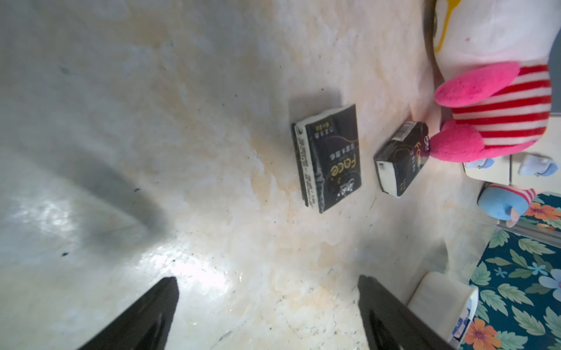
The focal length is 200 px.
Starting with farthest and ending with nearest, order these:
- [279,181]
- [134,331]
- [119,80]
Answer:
[279,181], [119,80], [134,331]

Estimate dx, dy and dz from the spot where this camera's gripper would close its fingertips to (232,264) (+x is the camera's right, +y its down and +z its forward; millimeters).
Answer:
(-29, 9, 46)

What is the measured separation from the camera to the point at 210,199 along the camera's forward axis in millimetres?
121

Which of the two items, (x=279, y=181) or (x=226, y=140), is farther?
(x=279, y=181)

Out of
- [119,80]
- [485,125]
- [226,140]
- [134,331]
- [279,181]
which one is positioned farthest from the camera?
[485,125]

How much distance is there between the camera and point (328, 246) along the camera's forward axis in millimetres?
196

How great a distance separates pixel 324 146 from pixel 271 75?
5.4 centimetres

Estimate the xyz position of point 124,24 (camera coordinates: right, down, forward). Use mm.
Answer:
(-63, -61, 84)

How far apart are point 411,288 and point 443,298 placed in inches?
1.72

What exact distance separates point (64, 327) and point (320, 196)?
155mm

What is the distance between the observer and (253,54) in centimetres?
11.5

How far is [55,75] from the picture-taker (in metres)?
0.077

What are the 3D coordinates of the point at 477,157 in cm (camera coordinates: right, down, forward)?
(20.1, -1.7, 19.1)

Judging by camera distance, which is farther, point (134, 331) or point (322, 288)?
point (322, 288)

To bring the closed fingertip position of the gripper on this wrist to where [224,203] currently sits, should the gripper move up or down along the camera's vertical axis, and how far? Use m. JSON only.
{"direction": "up", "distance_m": 0.034}

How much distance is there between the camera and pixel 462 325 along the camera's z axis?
0.364 metres

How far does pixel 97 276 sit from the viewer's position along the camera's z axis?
0.327 ft

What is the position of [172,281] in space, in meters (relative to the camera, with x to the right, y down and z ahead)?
(-0.047, 0.046, 0.092)

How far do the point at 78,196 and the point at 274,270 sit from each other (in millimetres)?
135

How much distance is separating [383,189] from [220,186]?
18.1 centimetres

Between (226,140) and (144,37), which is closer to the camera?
(144,37)

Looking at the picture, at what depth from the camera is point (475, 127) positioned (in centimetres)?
18.6

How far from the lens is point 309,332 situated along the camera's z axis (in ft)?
0.705

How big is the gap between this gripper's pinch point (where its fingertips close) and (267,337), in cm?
12.3

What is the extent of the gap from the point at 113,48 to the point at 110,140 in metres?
0.037

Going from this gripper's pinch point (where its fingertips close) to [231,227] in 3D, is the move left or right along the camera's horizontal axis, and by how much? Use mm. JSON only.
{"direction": "left", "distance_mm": 28}

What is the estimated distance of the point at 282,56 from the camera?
0.125 m
